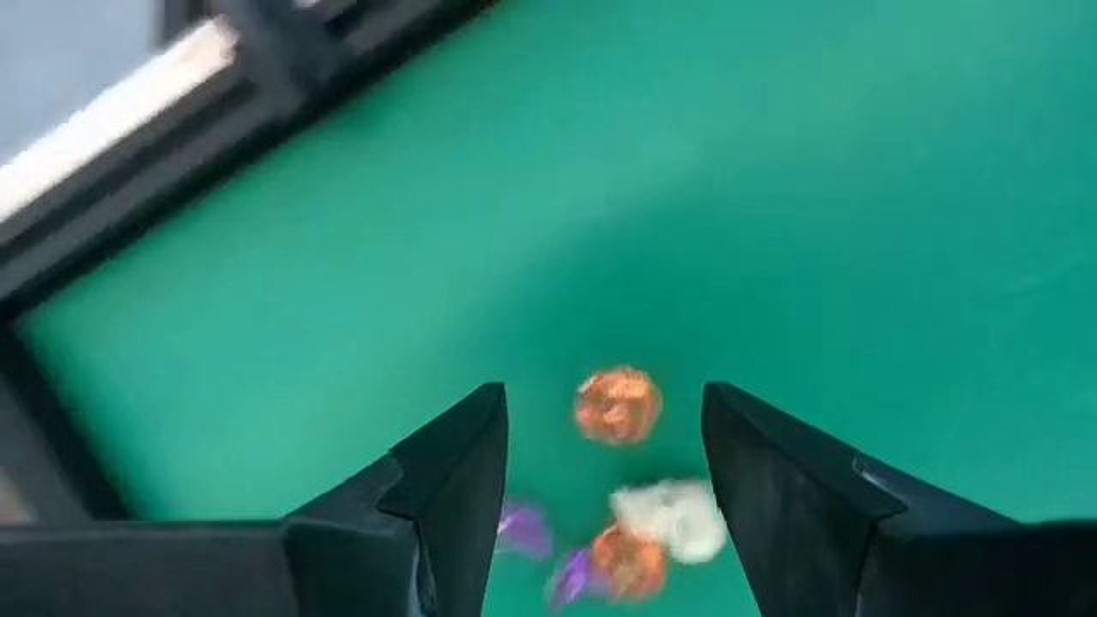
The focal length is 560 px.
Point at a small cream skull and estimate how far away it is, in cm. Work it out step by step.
Location: (669, 513)
Edge pixels: (668, 480), (668, 554)
Size in the image = 554 - 480 = 74 px
Physical size ~ 2.2 cm
Depth = focal length * physical size / size in the image = 560 * 2.2 / 74 = 16.6 cm
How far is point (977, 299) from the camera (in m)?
0.147
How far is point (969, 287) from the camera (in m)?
0.147
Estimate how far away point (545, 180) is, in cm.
14.9
